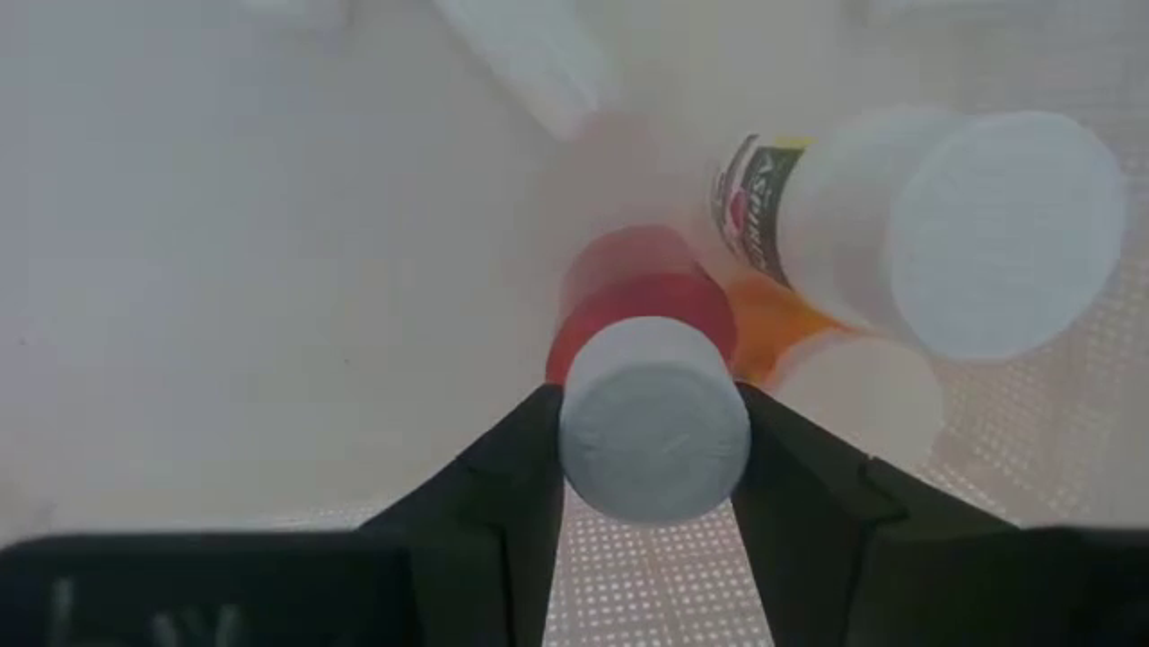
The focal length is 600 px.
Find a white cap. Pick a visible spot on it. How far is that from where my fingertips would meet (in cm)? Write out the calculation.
Where the fingertips would meet: at (634, 426), depth ≈ 10.9 cm
White cap: at (656, 421), depth ≈ 8.7 cm
Ahead = object depth - fingertip depth = 8.7 - 10.9 = -2.2 cm
Right of the fingertips ≈ 0.1 cm
Down from the fingertips ≈ -0.4 cm
Distance = √(ahead² + right² + down²) = √((-2.2)² + 0.1² + (-0.4)²) = 2.2 cm
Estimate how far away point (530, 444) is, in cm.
8.1
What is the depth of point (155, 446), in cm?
19.4
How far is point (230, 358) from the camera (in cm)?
18.6
